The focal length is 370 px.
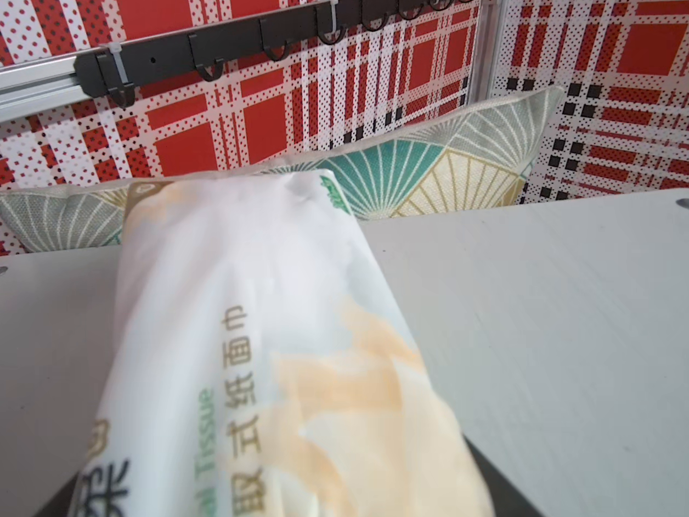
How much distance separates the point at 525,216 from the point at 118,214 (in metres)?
0.283

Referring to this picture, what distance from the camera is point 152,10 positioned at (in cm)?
29.2

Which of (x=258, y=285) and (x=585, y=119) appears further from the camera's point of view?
(x=585, y=119)

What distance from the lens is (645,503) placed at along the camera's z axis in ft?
0.452

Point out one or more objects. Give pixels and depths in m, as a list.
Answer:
- top board (581,337): 0.189 m
- teal-and-gold cushion (409,176): 0.290 m
- white tissue box (267,364): 0.076 m

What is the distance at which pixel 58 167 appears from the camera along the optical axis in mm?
282

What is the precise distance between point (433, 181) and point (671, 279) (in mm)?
140

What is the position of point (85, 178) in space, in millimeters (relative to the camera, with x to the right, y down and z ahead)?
(-238, -69, 303)

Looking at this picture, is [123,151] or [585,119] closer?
[123,151]

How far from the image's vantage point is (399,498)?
67mm

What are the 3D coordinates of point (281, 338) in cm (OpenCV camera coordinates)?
(-1.4, 1.6, 8.0)

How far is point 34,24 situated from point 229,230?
283 millimetres

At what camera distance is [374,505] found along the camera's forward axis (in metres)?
0.065

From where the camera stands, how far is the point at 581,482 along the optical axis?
0.463ft

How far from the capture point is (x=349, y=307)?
0.295 feet

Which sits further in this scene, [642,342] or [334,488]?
[642,342]

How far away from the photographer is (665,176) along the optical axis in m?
0.748

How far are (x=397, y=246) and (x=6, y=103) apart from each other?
0.280 m
